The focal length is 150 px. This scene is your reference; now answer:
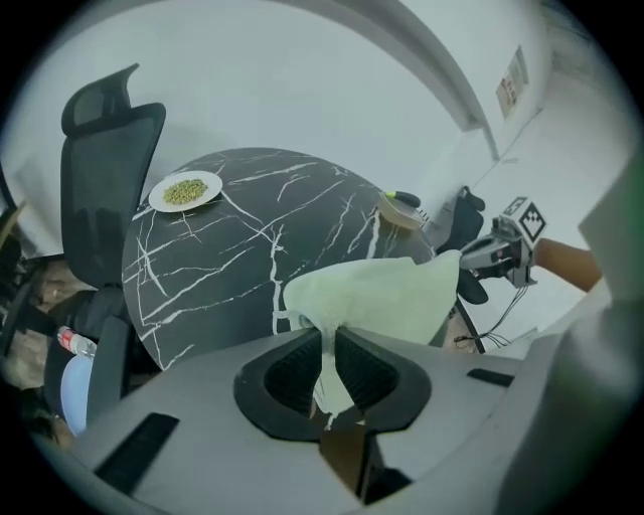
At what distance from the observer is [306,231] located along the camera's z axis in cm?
28.3

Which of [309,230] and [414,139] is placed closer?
[309,230]

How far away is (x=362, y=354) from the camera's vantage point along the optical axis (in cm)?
7.6

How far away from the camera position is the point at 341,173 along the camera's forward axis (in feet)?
1.877

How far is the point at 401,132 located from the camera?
0.666 metres

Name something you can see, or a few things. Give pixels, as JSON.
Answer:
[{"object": "cloth", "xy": [378, 295]}]

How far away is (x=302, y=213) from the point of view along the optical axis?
0.314 metres

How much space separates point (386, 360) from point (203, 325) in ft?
0.601

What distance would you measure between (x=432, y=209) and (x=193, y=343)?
176.3 cm

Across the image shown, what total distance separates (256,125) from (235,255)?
62.9cm

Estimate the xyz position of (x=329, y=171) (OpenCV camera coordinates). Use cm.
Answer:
(2.0, -32.5, 53.5)

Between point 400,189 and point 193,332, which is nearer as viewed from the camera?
point 193,332

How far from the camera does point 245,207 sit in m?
0.269

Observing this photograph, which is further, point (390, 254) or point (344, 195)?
point (344, 195)

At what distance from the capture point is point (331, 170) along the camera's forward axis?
55.2cm

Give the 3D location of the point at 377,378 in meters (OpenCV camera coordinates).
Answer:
(0.028, 0.064, 0.065)

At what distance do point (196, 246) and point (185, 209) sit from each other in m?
0.087

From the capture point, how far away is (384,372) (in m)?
0.061
